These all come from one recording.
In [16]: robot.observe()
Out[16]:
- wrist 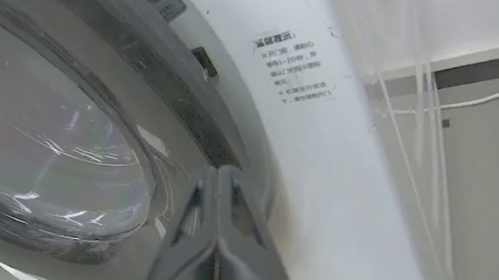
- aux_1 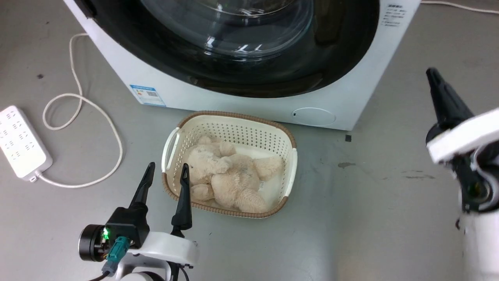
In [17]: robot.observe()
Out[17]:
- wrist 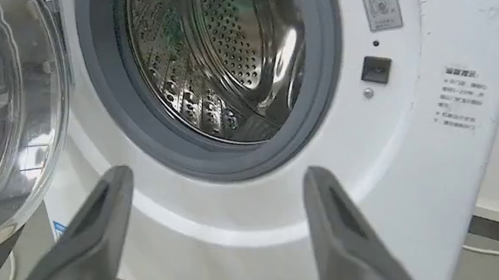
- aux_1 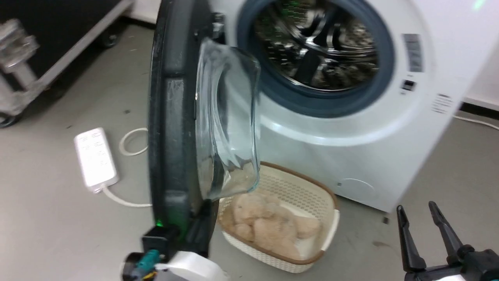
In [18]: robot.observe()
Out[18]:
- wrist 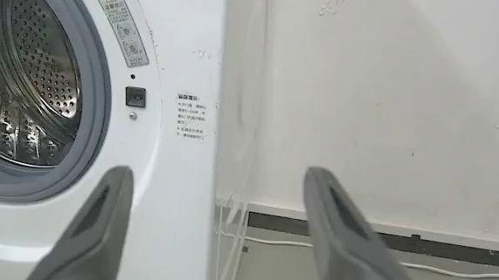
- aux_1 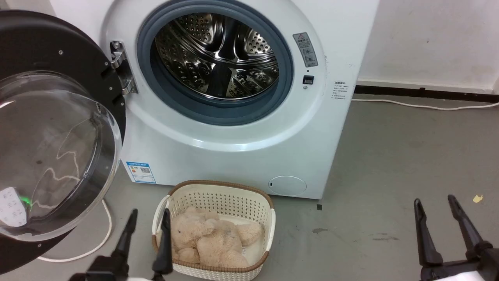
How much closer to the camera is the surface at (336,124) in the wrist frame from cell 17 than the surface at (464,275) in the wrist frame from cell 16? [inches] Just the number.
6.9
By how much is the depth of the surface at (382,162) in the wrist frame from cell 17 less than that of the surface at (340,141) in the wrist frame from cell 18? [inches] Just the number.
22.8
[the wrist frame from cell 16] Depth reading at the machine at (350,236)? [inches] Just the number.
12.9
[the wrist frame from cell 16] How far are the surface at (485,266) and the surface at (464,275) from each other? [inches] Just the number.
1.1
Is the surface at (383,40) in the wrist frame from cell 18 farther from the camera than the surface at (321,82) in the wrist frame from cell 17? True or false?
true
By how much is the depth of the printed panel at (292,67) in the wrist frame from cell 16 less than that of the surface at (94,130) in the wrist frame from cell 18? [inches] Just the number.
9.6
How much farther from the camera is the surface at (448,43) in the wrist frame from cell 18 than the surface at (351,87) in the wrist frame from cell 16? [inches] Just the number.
25.5
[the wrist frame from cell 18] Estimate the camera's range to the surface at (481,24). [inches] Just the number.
33.8
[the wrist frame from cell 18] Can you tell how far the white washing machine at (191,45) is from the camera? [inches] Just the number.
16.1
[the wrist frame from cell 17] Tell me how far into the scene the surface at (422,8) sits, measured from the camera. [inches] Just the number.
12.9
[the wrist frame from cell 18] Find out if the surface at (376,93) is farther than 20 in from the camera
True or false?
true
